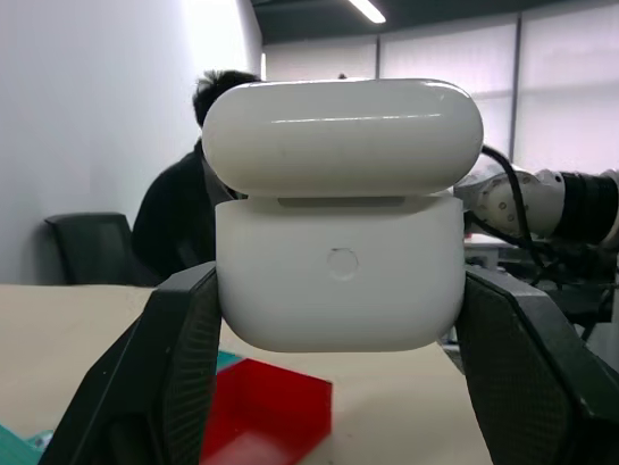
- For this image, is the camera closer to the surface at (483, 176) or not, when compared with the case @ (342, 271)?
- No
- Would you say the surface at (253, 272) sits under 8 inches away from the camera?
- Yes
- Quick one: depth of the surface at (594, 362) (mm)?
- 61 millimetres
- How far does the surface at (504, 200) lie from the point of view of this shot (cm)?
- 34.0 centimetres
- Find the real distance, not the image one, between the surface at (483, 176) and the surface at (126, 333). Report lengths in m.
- 0.327 metres
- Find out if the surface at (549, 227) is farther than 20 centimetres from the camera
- Yes
